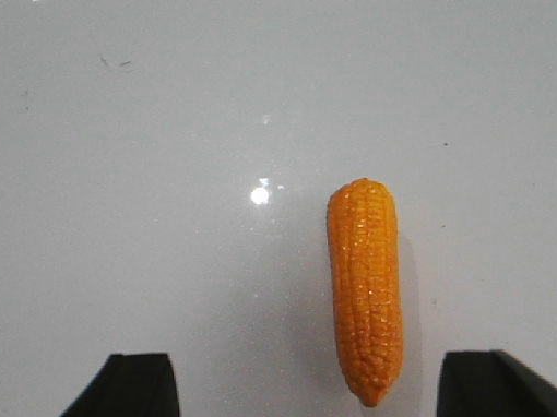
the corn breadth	4 cm
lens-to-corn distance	32 cm
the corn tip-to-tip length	13 cm
